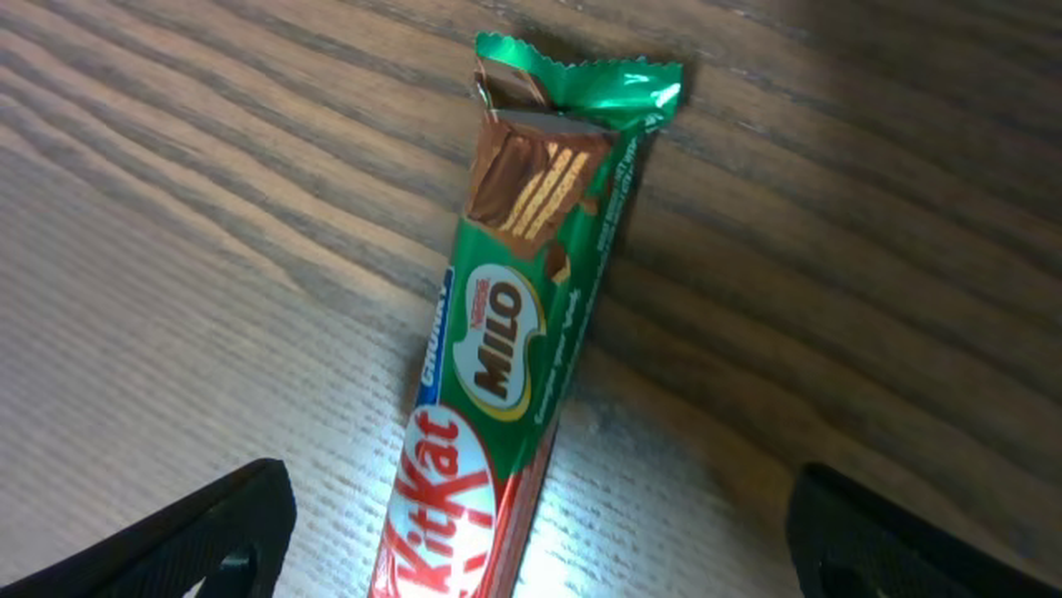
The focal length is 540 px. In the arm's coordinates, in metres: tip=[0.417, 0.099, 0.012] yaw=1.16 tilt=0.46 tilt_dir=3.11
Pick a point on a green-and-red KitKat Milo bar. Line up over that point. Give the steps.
Green-and-red KitKat Milo bar: at (521, 333)
Spot straight below the gripper: (535, 479)
Error right in the image ≈ -0.003 m
Error up in the image ≈ 0.028 m
Image right, in the arm's axes = (cos(yaw), sin(yaw)) = (cos(1.16), sin(1.16)) = (0.399, 0.917)
Image up, in the arm's axes = (-sin(yaw), cos(yaw)) = (-0.917, 0.399)
Move = error right × image right + error up × image up = -0.003 × (0.399, 0.917) + 0.028 × (-0.917, 0.399) = (-0.027, 0.008) m
Goal = tip + move = (0.417, 0.099) + (-0.027, 0.008) = (0.390, 0.107) m
Distance to move = √((-0.027)² + 0.008²) = 0.028 m
Lined up before moving (within 0.02 m)? 0.028 ≥ 0.02, so no
